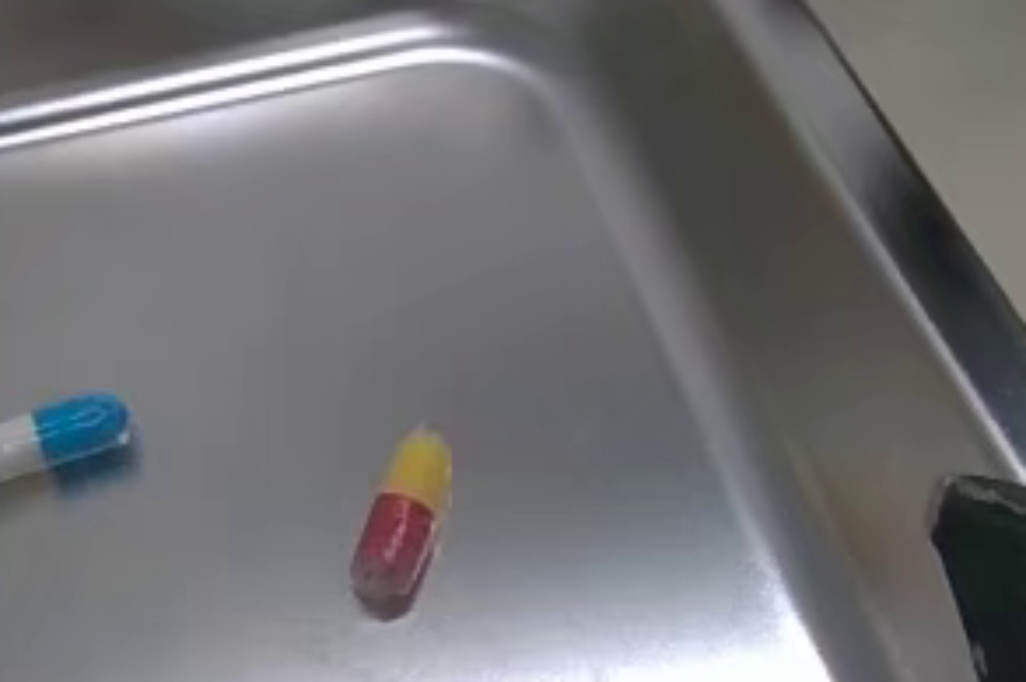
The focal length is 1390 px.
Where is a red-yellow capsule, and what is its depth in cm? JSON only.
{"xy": [414, 494], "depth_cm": 16.1}
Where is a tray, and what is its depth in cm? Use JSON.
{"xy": [313, 145], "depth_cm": 20.4}
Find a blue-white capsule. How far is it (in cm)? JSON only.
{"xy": [64, 431], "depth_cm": 17.0}
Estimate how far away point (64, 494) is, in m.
0.172
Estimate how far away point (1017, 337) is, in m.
0.147
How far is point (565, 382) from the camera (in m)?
0.174
